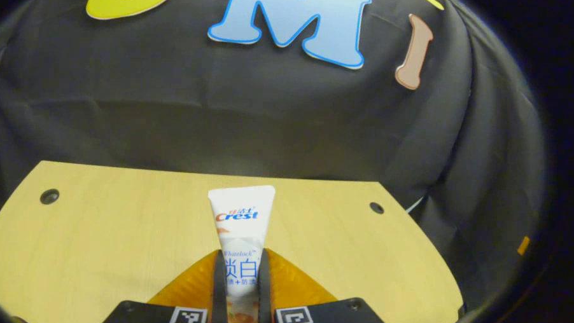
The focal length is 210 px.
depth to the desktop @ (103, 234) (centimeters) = 22.4
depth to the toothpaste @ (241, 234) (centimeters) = 11.9
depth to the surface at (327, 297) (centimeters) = 8.1
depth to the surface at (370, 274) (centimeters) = 35.3
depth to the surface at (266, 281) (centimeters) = 9.6
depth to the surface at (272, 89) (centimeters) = 47.5
